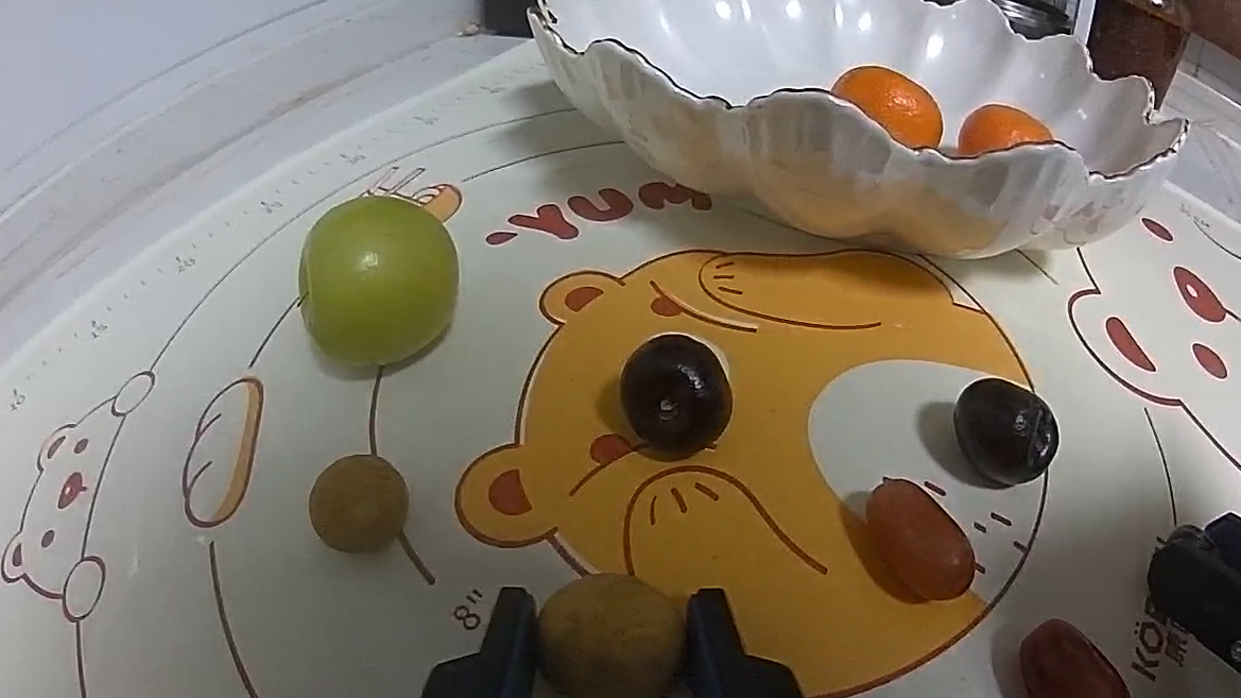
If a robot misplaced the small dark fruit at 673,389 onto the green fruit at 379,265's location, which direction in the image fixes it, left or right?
Right
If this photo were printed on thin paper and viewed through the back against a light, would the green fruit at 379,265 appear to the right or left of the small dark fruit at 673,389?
Right
